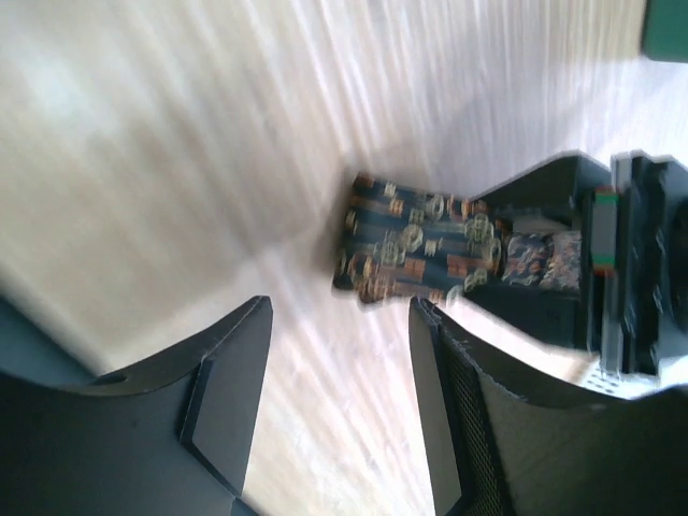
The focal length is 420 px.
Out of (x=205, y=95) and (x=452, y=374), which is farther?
(x=205, y=95)

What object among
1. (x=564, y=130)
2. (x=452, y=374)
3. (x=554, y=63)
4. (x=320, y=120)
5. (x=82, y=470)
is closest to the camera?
(x=82, y=470)

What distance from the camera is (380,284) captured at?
17.1cm

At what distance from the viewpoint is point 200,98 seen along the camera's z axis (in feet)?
0.432

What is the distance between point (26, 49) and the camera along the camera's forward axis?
102 mm

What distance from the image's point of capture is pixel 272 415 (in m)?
0.200

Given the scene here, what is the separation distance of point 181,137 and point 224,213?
1.18 inches

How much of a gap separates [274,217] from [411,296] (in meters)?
0.065

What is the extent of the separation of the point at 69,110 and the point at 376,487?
287 mm

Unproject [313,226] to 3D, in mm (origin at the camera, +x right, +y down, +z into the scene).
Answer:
(-14, -13, 179)

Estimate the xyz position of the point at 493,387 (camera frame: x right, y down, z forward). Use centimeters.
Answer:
(2.6, 2.3, 7.4)

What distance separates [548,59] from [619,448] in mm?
270

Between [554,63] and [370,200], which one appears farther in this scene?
[554,63]

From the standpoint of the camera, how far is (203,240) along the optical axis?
0.487 feet

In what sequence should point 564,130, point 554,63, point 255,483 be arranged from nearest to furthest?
point 255,483 → point 554,63 → point 564,130

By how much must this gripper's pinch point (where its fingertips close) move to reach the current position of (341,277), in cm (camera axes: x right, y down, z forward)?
(0.1, -1.0, 2.5)

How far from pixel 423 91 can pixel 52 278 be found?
16.4cm

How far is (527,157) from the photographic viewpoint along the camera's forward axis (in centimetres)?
27.5

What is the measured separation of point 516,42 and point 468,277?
0.140m

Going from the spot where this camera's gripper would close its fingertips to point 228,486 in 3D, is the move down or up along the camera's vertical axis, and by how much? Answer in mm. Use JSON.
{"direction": "down", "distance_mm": 37}

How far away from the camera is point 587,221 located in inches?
5.95

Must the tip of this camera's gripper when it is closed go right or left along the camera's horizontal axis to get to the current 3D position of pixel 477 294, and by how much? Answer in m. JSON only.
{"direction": "right", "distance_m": 0.061}

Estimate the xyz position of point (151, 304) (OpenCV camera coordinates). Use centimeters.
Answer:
(-6.7, 1.6, 14.4)

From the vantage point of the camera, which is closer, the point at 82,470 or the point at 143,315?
the point at 82,470

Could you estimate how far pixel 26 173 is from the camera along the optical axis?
0.360 ft

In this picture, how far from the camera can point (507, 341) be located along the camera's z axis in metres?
0.358

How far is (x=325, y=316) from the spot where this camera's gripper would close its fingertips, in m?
0.053
